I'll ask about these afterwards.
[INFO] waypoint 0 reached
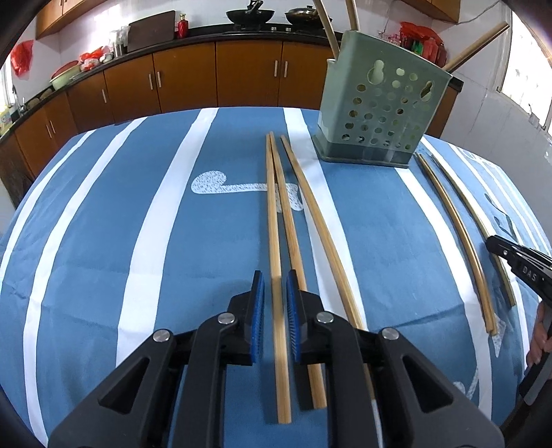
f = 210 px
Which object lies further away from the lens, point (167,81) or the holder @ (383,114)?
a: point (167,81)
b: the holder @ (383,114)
a
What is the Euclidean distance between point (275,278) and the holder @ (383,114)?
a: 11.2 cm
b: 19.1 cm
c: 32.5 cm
b
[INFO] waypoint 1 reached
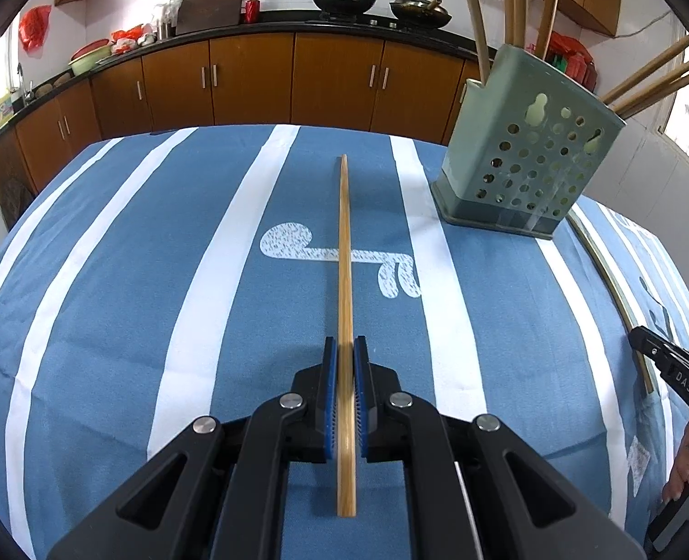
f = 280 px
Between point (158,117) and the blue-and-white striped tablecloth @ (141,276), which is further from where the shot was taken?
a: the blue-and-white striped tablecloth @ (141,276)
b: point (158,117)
b
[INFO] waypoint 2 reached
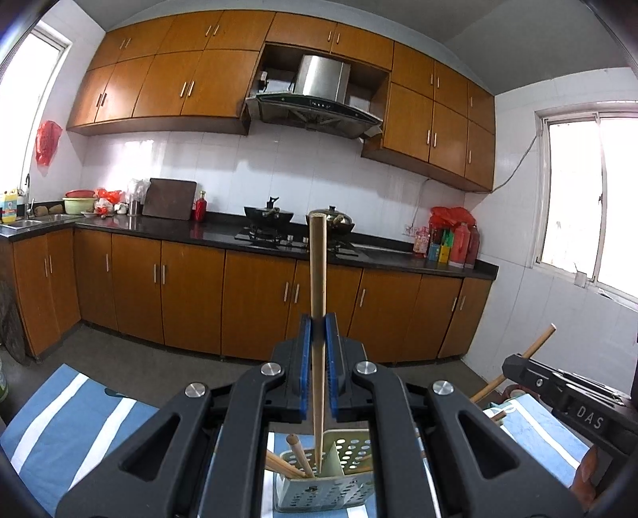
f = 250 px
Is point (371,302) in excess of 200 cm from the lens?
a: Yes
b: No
b
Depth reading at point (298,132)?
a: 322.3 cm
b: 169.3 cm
b
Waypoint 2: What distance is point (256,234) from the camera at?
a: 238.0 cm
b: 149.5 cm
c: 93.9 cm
b
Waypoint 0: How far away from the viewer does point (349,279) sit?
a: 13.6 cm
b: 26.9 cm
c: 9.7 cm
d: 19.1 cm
a
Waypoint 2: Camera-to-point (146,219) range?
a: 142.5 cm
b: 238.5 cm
a
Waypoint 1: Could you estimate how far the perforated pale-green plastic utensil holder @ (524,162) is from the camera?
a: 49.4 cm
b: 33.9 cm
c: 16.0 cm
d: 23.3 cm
c
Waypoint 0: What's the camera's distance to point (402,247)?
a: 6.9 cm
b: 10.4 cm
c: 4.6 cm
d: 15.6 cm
d
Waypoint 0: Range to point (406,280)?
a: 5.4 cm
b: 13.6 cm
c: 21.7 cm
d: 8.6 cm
b
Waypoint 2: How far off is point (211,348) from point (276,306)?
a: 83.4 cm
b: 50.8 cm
b
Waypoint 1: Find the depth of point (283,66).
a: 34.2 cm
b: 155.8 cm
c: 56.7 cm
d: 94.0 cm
d
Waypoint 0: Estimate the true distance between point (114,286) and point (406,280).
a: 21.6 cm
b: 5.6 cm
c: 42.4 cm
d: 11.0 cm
a
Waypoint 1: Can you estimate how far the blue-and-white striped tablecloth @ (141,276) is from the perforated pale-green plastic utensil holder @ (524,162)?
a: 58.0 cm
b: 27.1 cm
b
